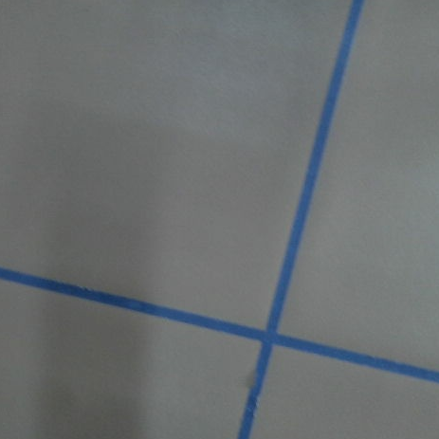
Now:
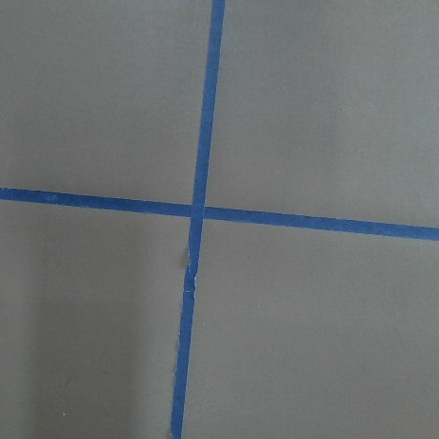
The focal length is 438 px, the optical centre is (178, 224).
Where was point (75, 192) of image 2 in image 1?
[156, 302]
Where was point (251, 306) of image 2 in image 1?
[305, 431]
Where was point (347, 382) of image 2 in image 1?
out of view
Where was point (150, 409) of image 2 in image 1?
out of view
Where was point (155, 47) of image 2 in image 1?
[250, 180]
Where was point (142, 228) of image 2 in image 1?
[215, 344]
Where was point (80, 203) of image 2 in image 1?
[159, 313]
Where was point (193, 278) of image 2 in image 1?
[256, 398]
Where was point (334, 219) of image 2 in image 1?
[391, 361]
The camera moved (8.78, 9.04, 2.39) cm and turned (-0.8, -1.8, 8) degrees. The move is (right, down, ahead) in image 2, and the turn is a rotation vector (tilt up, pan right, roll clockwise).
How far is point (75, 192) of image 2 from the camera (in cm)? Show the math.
Same point in image 1: (156, 302)
Lens distortion: small
Corrected for the turn = (156, 302) rotated by (0.8, 1.8, -8) degrees = (180, 297)
Parallax in x = 180 - 75 = 105 px
Pixels from centre = 180 - 178 = 2 px
Depth = (focal length * move right - pixels from centre * move ahead) / parallax = (438 * 8.78 - 2 * 2.39) / 105 = (3845.64 - 4.78) / 105 = 3840.86 / 105 = 36.6 cm
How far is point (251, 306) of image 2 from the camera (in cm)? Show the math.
Same point in image 1: (305, 431)
Lens distortion: small
Corrected for the turn = (305, 431) rotated by (0.8, 1.8, -8) degrees = (347, 405)
Parallax in y = 405 - 306 = 99 px
Pixels from centre = 405 - 224 = 181 px
Depth = (focal length * move down - pixels from centre * move ahead) / parallax = (438 * 9.04 - 181 * 2.39) / 99 = (3959.52 - 432.59) / 99 = 3526.93 / 99 = 35.6 cm
